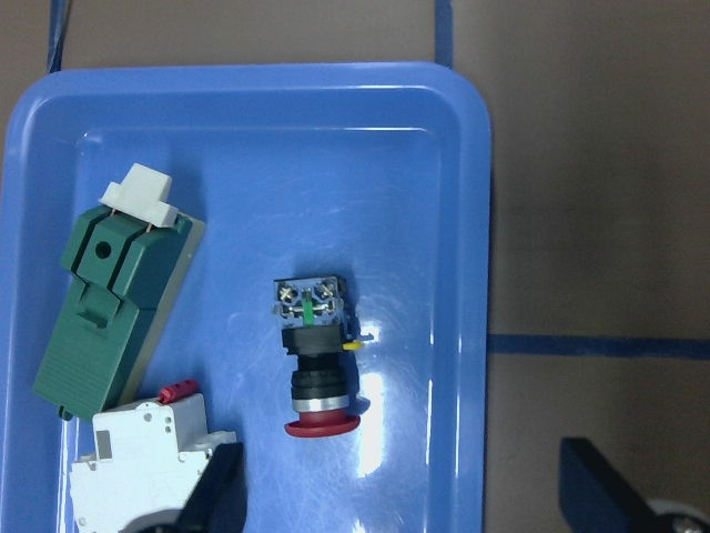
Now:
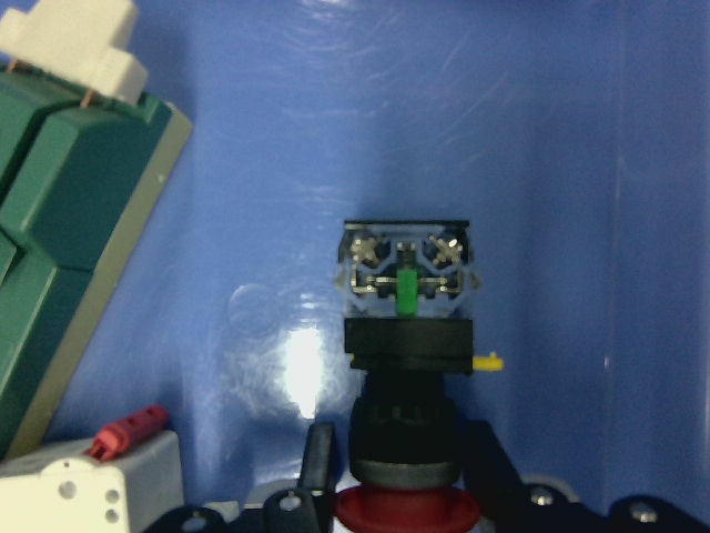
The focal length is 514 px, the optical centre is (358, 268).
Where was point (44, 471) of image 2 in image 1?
[137, 408]
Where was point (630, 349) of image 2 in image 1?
[441, 344]
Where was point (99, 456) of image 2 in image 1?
[161, 402]
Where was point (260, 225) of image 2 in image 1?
[242, 280]
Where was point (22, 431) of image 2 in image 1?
[125, 392]
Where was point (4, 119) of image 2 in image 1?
[113, 243]
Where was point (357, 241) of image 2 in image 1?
[282, 289]
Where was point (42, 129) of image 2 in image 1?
[130, 248]
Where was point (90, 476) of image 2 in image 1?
[158, 410]
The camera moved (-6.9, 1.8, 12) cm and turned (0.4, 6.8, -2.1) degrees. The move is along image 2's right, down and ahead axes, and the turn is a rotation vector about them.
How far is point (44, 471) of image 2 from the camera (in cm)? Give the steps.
Same point in image 1: (137, 408)
Lens distortion: small
With the camera's turn undone = (137, 408) rotated by (-0.4, -6.8, 2.1) degrees = (54, 411)
Disparity in y = 411 - 471 = -60 px
Pixels from centre = 411 - 268 = 143 px
Depth = (focal length * move down - pixels from centre * move ahead) / disparity = (514 * 1.8 - 143 * 12) / (-60) = (925.2 - 1716) / (-60) = -790.8 / (-60) = 13.2 cm
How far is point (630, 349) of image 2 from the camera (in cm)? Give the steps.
Same point in image 1: (441, 344)
Lens distortion: small
With the camera's turn undone = (441, 344) rotated by (-0.4, -6.8, 2.1) degrees = (377, 349)
Disparity in x = 377 - 630 = -253 px
Pixels from centre = 377 - 358 = 19 px
Depth = (focal length * move right - pixels from centre * move ahead) / disparity = (514 * (-6.9) - 19 * 12) / (-253) = (-3546.6 - 228) / (-253) = -3774.6 / (-253) = 14.9 cm
